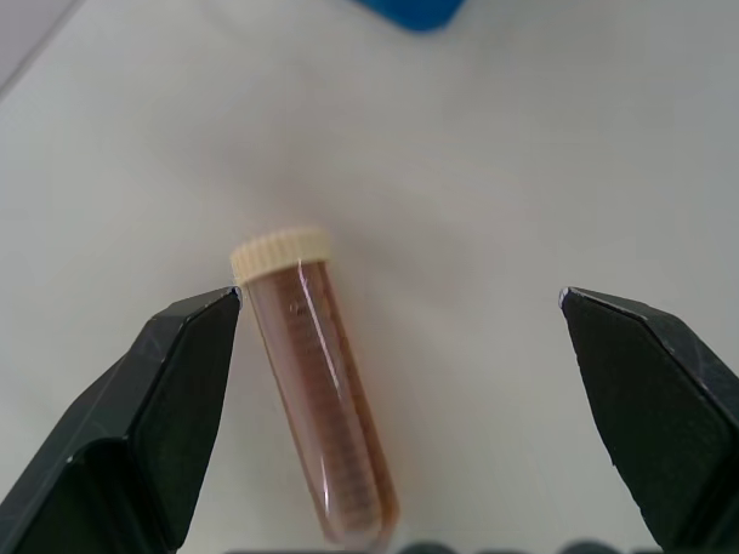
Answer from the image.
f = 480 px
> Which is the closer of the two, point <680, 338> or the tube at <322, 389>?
Point <680, 338>
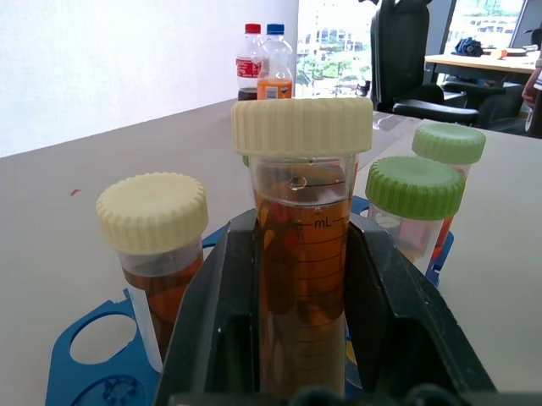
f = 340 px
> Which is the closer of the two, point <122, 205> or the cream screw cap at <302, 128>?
The cream screw cap at <302, 128>
